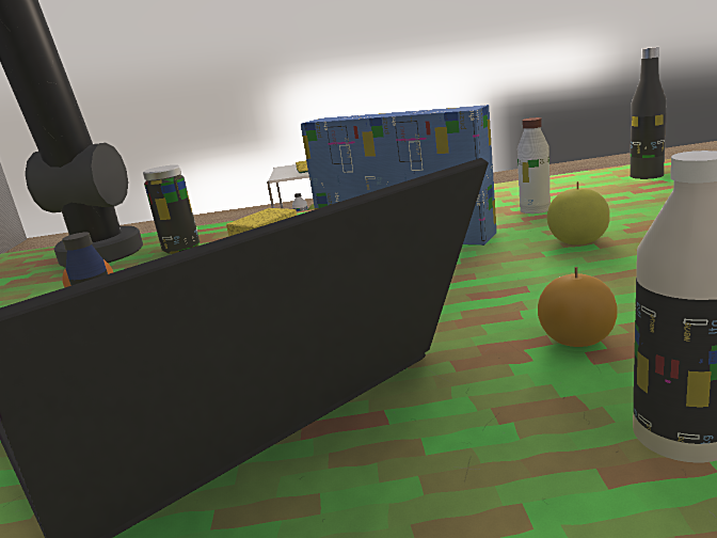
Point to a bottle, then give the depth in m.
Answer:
[534, 169], 0.936 m

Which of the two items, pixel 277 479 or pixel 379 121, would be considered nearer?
pixel 277 479

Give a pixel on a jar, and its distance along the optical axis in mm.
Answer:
[171, 208], 1001 mm

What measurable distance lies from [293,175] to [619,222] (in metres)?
1.585

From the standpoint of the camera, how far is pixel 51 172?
99.3 cm

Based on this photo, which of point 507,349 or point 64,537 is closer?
point 64,537

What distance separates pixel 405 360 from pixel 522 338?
0.122m

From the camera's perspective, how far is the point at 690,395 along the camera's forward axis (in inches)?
14.22

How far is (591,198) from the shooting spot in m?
0.754

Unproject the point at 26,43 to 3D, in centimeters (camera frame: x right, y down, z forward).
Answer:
(-49.8, -33.9, 90.6)

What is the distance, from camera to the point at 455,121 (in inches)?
31.53

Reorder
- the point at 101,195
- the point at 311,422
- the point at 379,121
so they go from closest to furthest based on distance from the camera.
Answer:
1. the point at 311,422
2. the point at 379,121
3. the point at 101,195

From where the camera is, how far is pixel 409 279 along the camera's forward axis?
455 mm

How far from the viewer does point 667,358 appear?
36.2 cm

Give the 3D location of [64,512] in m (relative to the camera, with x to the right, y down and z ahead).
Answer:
(-0.171, 0.143, 0.352)

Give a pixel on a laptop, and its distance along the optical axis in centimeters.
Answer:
(216, 350), 35.5 centimeters

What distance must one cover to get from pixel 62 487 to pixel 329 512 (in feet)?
0.523

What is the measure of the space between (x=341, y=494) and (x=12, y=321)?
0.238 meters

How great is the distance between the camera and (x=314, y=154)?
93.8cm

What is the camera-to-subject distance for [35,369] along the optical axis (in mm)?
279
